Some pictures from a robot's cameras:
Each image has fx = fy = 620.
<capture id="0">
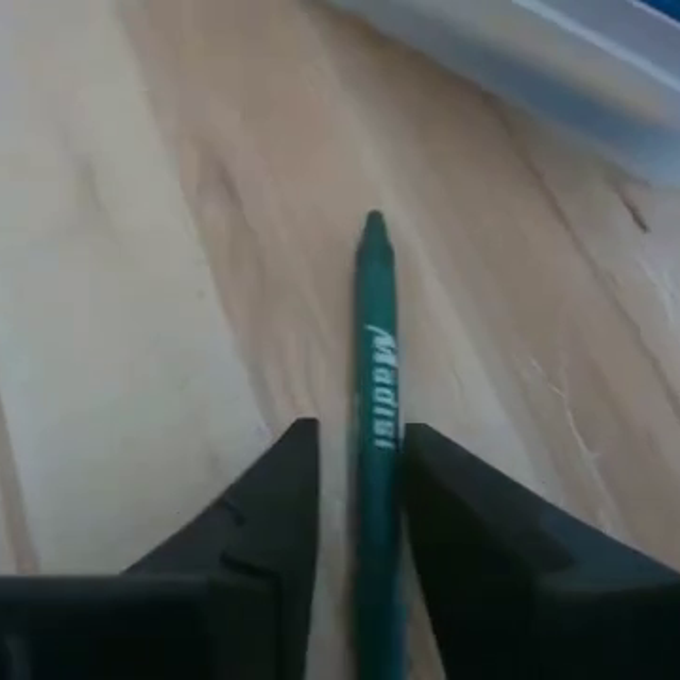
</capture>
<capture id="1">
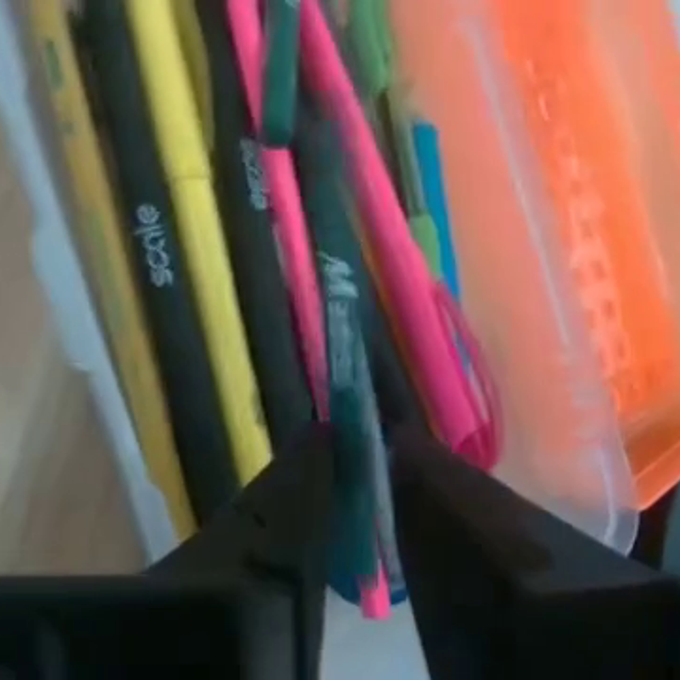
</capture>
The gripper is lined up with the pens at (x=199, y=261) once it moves 33 millimeters left and 25 millimeters up.
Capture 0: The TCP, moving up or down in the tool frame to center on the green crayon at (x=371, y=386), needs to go 17 millimeters up.
